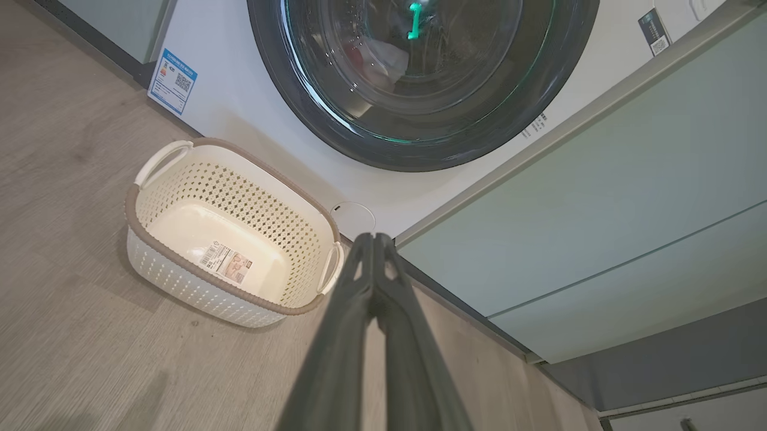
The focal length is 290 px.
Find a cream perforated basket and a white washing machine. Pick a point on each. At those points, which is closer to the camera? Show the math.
Cream perforated basket: at (219, 214), depth ~ 56.9 cm
White washing machine: at (384, 96), depth ~ 51.3 cm
Depths: 51.3 < 56.9
Closer to the camera: white washing machine
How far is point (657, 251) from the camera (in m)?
0.674
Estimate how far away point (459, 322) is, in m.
0.971
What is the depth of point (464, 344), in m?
0.921
